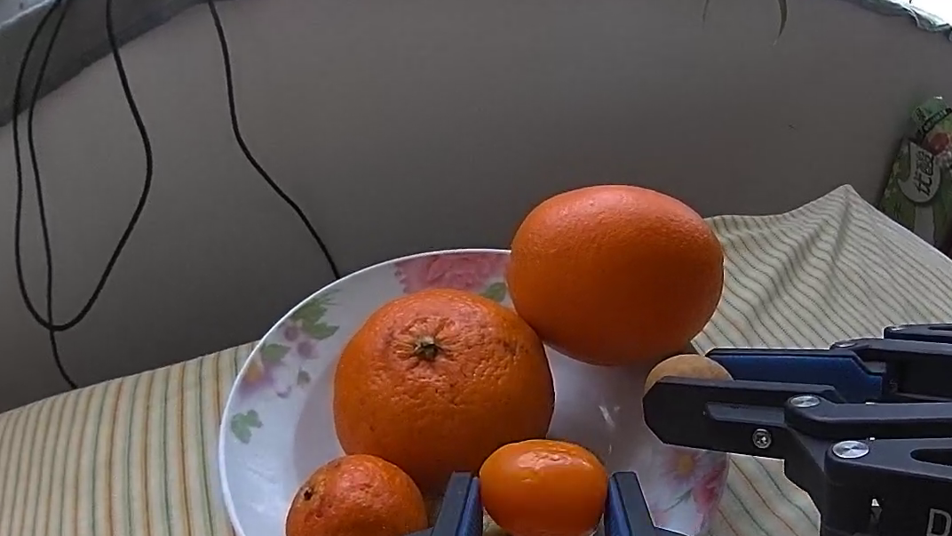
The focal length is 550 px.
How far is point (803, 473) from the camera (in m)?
0.100
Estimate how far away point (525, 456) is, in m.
0.115
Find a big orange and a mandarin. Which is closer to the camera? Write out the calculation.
Big orange: at (614, 273), depth ≈ 17.1 cm
Mandarin: at (544, 492), depth ≈ 11.0 cm
Comparison: 11.0 < 17.1
Answer: mandarin
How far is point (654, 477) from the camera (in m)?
0.180
